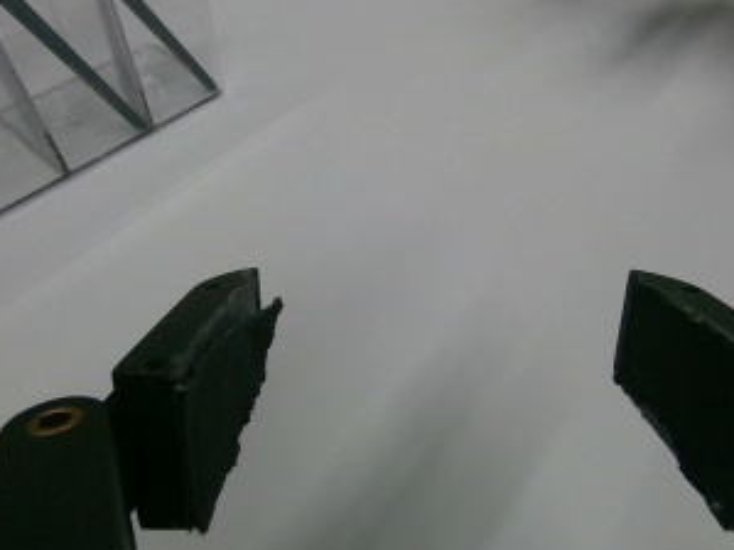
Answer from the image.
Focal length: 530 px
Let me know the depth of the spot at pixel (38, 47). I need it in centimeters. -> 18.8
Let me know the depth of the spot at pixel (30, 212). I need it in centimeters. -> 21.8
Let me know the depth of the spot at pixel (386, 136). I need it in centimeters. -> 25.7
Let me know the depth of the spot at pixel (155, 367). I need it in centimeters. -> 7.0
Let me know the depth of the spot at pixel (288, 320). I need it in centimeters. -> 19.7
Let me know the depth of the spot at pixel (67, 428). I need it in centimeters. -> 6.6
